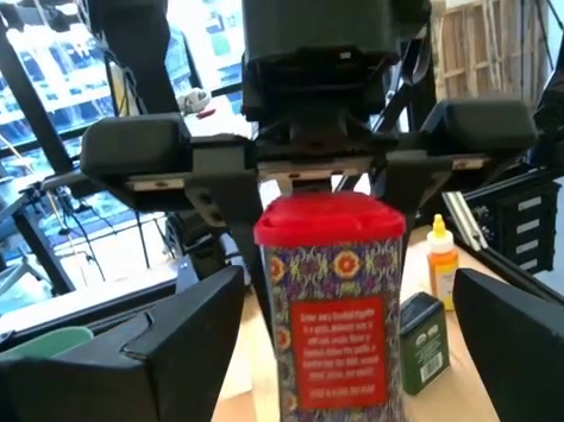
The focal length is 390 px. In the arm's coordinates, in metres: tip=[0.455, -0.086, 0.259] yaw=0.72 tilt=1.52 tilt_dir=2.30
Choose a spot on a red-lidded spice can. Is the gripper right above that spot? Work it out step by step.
Red-lidded spice can: pixel (330, 301)
Where the gripper would land: (359, 339)
Error right in the image ≈ -0.007 m
Error up in the image ≈ 0.005 m
Image right, in the arm's axes = (cos(yaw), sin(yaw)) = (cos(0.72), sin(0.72)) = (0.752, 0.659)
Image up, in the arm's axes = (-sin(yaw), cos(yaw)) = (-0.659, 0.752)
Move = error right × image right + error up × image up = -0.007 × (0.752, 0.659) + 0.005 × (-0.659, 0.752) = (-0.009, -0.001) m
New position = tip + move = (0.455, -0.086) + (-0.009, -0.001) = (0.446, -0.087) m
Distance to move = √((-0.009)² + (-0.001)²) = 0.009 m
Lined up (within 0.02 m)? 0.009 < 0.02, so yes
